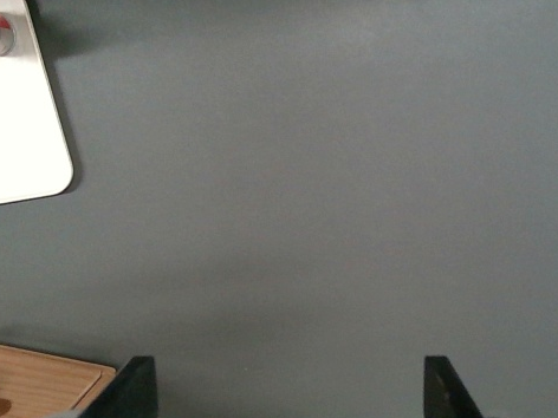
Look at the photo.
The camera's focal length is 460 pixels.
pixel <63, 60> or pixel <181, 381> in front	pixel <63, 60>
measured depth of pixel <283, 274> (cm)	64.0
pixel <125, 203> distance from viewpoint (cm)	63.3
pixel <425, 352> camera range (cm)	65.2
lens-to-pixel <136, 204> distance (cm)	63.2
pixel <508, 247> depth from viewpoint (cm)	60.9
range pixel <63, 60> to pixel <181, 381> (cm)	47.4
